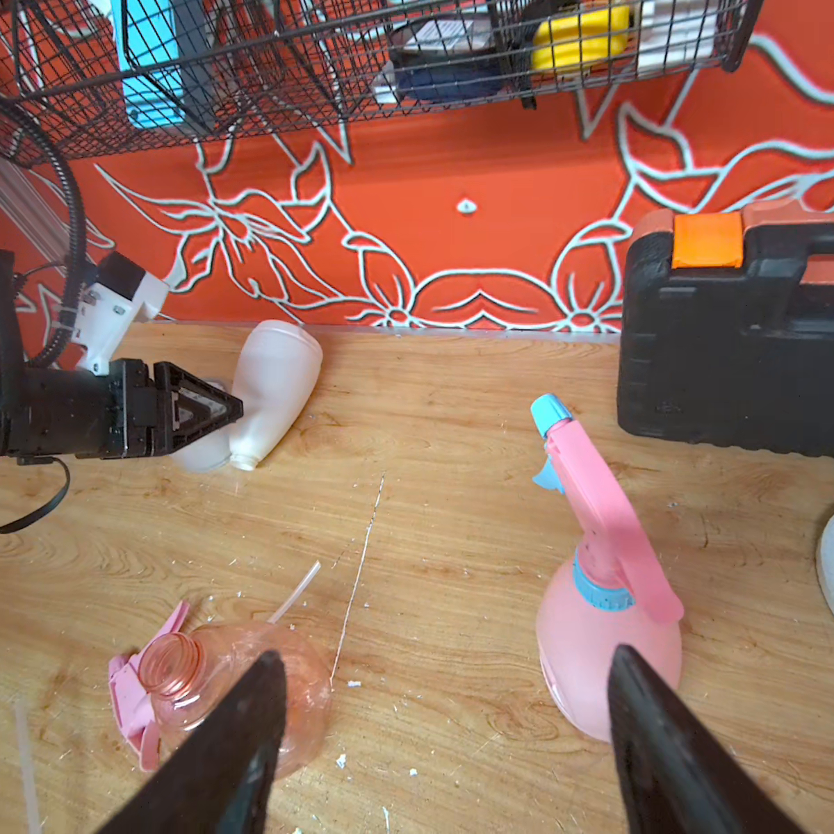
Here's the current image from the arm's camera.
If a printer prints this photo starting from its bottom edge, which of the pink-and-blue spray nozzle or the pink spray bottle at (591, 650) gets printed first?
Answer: the pink spray bottle
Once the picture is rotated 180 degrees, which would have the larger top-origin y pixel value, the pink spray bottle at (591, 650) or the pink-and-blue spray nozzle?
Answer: the pink-and-blue spray nozzle
